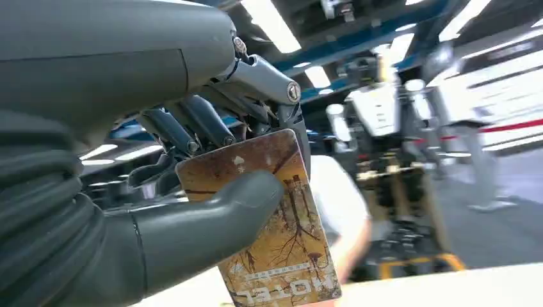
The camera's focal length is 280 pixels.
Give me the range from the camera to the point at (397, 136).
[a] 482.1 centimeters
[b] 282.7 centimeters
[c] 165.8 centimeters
[c] 165.8 centimeters
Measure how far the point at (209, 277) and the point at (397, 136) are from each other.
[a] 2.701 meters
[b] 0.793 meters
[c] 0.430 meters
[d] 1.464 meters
[d] 1.464 meters
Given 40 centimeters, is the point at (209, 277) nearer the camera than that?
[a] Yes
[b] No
[b] No
